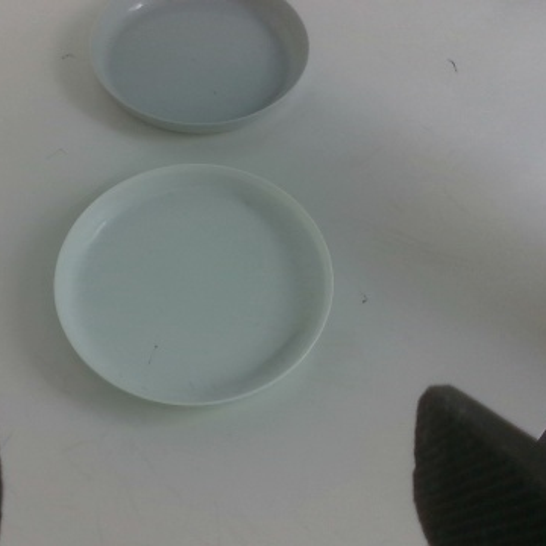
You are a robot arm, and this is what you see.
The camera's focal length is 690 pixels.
### The pale mint green bowl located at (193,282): nearer than 30 inches to the end effector's fingertips? Yes or no?
Yes

